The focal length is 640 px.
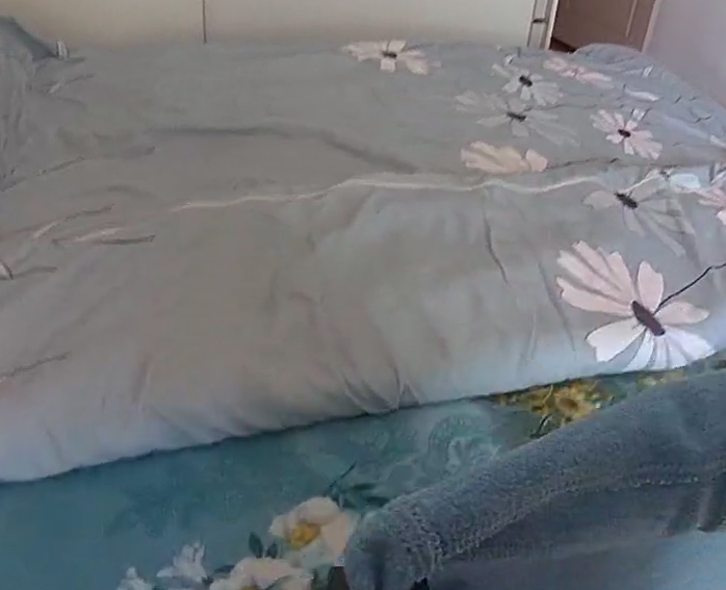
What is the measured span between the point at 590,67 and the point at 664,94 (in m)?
0.186

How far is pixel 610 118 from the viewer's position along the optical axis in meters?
1.152

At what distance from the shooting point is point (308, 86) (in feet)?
3.740

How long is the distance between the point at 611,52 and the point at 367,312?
1265mm

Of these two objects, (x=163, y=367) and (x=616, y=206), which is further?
(x=616, y=206)

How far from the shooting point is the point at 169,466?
564 mm

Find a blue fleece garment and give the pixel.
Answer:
(641, 472)

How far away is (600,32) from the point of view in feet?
8.440

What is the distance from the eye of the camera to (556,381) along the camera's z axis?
64.4cm

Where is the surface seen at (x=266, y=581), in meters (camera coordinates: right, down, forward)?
(-0.080, 0.232, 0.482)

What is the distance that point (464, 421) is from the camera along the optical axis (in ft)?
2.031

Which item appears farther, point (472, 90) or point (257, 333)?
point (472, 90)

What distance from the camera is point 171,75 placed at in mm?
1177

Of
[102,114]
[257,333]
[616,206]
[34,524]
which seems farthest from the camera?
[102,114]

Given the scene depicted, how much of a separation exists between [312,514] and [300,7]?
1445mm

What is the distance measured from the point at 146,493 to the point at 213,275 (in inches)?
9.82

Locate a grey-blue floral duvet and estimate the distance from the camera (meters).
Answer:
[215, 246], 0.720 meters

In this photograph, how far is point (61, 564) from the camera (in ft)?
1.560

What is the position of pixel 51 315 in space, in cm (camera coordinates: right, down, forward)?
(-33.0, 1.1, 62.4)
